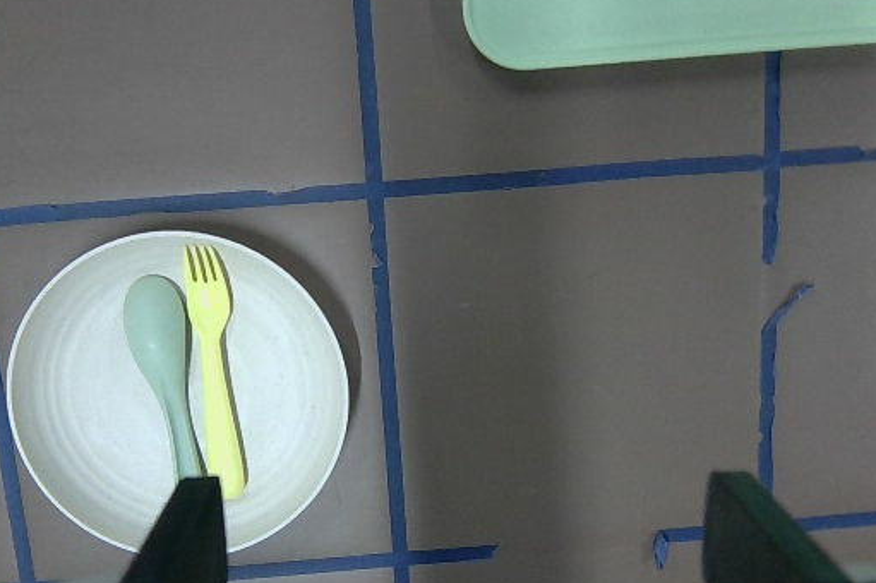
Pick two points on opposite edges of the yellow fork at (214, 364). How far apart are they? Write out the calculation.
True size ≈ 15.8 cm
Opposite edges: (204, 246), (226, 497)
Size in pixels = √((226 - 204)² + (497 - 246)²) = 252 px
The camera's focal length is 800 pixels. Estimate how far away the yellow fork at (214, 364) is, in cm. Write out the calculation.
Depth = focal length · true size / size in pixels = 800 · 15.8 / 252 = 50.2 cm
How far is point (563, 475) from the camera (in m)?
0.516
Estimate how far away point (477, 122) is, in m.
0.475
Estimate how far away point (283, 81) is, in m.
0.468
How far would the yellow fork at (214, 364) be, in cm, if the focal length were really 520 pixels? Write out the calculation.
Depth = focal length · true size / size in pixels = 520 · 15.8 / 252 = 32.6 cm
